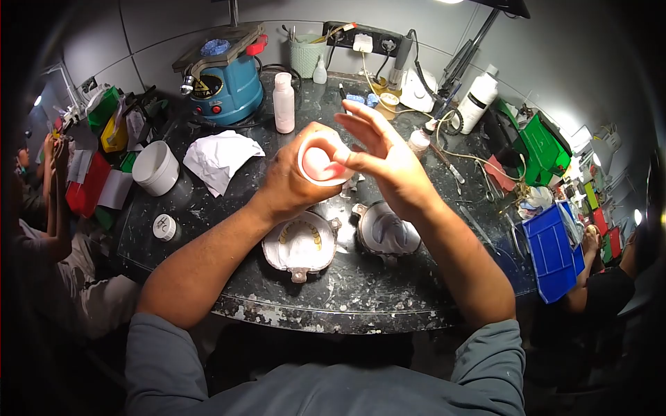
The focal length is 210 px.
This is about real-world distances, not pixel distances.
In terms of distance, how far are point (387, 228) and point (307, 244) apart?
0.407ft

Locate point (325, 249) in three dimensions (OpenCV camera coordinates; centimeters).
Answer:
(-1.8, 6.2, 28.3)

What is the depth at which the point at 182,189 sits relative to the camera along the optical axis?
0.315m

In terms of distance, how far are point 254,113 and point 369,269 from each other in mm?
382

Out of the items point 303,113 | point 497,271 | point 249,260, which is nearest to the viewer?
point 497,271

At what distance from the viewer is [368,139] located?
0.272m

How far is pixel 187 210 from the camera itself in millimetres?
299

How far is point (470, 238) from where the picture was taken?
0.219 metres

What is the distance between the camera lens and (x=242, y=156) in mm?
322

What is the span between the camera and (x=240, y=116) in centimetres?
38.0

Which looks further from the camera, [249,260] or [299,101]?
[299,101]

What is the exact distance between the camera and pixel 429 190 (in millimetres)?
220

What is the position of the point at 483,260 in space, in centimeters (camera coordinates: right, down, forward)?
(18.1, 7.1, 21.5)

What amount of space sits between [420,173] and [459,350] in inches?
12.00

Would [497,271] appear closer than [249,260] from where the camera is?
Yes

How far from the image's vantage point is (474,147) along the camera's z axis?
1.578 ft

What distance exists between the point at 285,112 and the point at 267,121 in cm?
8.1

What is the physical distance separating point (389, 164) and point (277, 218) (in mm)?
142

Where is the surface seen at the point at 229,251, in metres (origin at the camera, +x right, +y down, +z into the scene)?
(-0.128, 0.057, 0.223)

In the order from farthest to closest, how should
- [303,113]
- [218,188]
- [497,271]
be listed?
[303,113] > [218,188] > [497,271]

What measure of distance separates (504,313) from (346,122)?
0.354 m

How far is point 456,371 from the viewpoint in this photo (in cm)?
20.8
